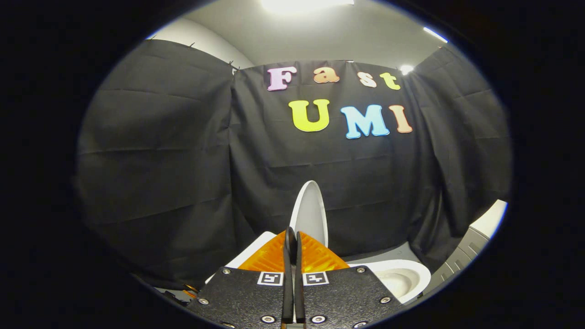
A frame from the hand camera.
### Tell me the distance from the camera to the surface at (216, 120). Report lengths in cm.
about 93.5 centimetres

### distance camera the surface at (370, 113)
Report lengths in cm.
about 106.5 centimetres

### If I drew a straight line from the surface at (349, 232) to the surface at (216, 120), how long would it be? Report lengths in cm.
about 142.9 centimetres

